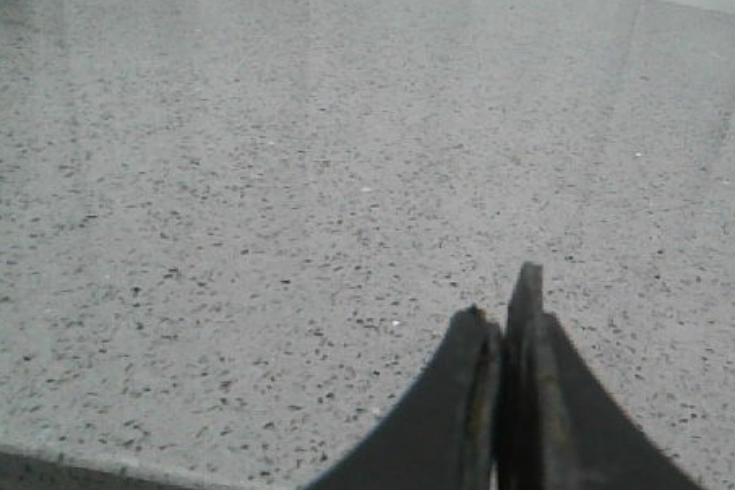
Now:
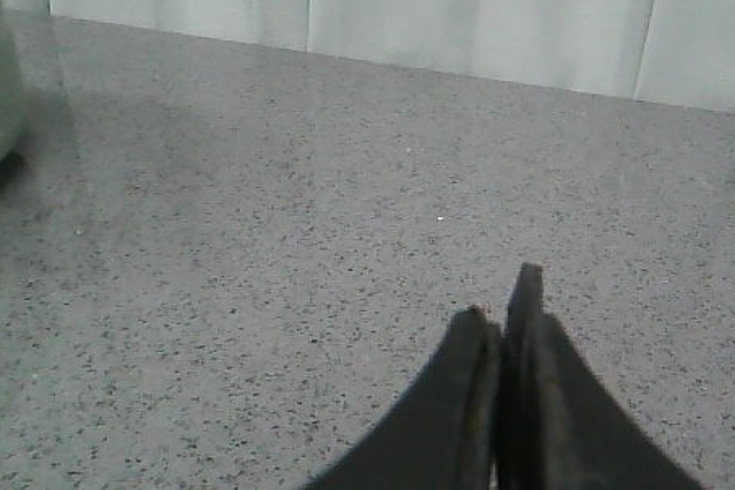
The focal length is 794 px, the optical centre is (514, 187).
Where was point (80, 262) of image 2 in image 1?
[73, 33]
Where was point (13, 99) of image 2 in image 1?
out of view
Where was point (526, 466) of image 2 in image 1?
on the gripper
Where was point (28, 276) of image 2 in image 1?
[17, 37]
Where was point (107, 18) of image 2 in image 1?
out of view
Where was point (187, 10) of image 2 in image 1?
out of view
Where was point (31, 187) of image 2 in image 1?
out of view
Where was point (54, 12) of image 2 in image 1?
out of view
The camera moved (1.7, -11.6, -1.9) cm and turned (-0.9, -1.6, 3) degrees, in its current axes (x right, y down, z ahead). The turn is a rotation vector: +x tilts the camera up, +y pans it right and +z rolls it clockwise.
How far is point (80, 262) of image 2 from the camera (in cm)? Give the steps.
Match in image 1: (73, 33)
Lens distortion: small
Without the rotation = (73, 33) rotated by (0.9, 1.6, -3) degrees = (93, 45)
Parallax in y = 45 − 262 = -217 px
Pixels from centre = 45 − 187 = -142 px
Depth = (focal length × move down − pixels from centre × move ahead) / parallax = (794 × (-11.6) − (-142) × (-1.9)) / (-217) = (-9210.4 − 269.8) / (-217) = -9480.2 / (-217) = 43.7 cm
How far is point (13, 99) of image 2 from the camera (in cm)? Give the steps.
Match in image 1: out of view, so can't triangulate
Depth by eye ≈ 50.9 cm
